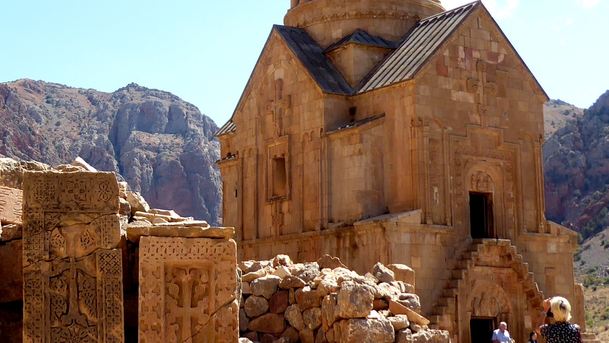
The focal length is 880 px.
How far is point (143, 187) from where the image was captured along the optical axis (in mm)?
75804

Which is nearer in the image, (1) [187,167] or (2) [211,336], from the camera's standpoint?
(2) [211,336]

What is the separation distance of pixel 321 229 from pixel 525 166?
471 centimetres

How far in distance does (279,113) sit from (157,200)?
57.3 m

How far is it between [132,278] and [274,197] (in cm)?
1498

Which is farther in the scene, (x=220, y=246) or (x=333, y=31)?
(x=333, y=31)

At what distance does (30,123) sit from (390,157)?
63000 millimetres

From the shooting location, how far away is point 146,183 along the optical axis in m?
77.2

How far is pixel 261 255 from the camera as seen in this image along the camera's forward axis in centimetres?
2038

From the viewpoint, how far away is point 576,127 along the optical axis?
82.6 metres

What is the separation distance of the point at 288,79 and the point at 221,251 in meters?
15.5

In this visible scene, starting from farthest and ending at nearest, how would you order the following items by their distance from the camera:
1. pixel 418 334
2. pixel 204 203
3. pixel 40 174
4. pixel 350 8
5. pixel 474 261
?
pixel 204 203, pixel 350 8, pixel 474 261, pixel 418 334, pixel 40 174

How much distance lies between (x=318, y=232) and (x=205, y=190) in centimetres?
5963

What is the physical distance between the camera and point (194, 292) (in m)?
5.16

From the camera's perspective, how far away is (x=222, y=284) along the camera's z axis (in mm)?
5198

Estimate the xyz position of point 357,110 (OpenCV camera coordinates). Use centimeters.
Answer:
(115, -135, 1975)

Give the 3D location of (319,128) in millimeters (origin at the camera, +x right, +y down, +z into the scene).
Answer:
(287, -952, 19522)

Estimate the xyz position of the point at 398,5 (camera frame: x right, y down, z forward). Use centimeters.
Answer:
(221, -399, 2137)

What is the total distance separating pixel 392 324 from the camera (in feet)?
30.8

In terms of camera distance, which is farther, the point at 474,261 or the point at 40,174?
the point at 474,261

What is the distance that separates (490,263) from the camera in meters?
17.9

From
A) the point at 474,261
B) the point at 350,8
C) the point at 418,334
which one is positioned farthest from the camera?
the point at 350,8

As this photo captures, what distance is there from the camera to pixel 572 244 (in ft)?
65.1
